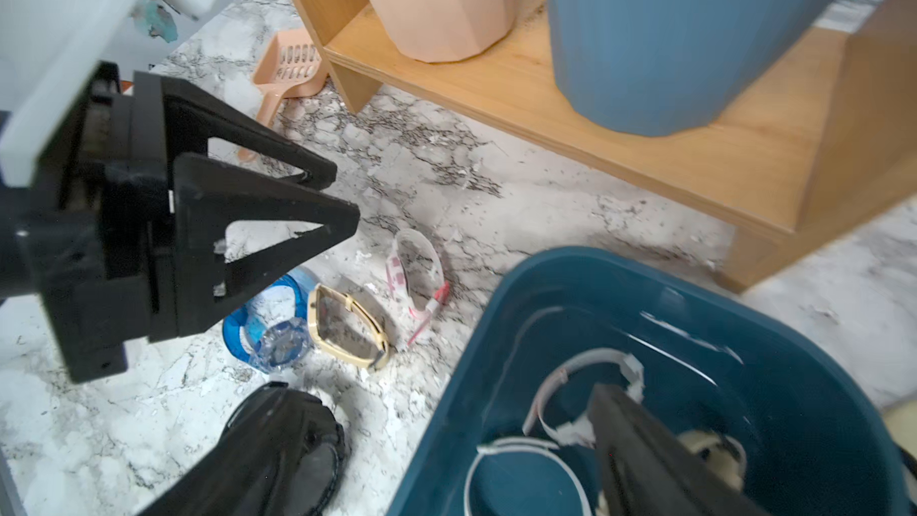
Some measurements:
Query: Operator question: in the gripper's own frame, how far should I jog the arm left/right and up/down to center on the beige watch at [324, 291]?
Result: 0.087 metres to the left and 0.076 metres down
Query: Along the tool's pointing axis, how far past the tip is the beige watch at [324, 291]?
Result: about 0.145 metres
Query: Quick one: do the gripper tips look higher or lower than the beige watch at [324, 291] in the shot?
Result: lower
